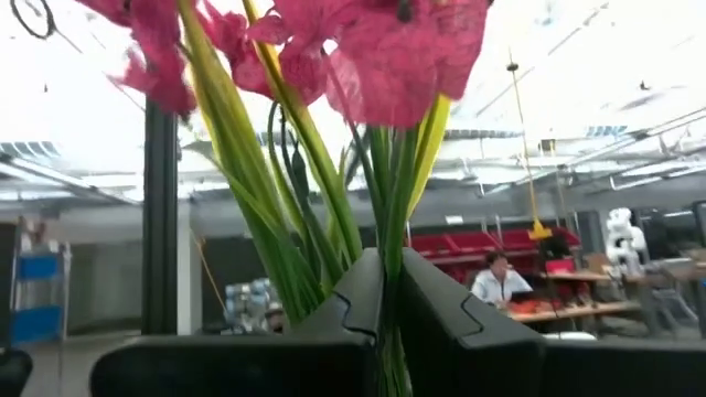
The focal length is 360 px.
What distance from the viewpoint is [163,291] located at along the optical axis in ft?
1.568

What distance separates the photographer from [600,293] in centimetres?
329.3

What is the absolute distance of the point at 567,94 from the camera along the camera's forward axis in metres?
3.936

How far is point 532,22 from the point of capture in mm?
3220

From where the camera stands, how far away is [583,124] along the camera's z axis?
4322 mm

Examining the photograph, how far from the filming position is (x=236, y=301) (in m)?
2.410

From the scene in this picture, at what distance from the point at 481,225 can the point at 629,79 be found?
2205 mm

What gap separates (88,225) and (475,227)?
464.9 centimetres

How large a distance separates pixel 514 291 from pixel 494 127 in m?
2.101

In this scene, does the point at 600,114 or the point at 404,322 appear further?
the point at 600,114

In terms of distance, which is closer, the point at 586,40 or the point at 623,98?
the point at 586,40

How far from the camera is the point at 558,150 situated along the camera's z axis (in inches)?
183.86

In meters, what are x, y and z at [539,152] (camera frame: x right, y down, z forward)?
(2.460, -0.632, 4.715)

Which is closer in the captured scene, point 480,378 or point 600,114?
point 480,378

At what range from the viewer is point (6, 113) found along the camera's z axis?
309.9 cm

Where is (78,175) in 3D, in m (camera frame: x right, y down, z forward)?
(-3.007, -0.264, 3.826)

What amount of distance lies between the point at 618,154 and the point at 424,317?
5664 millimetres
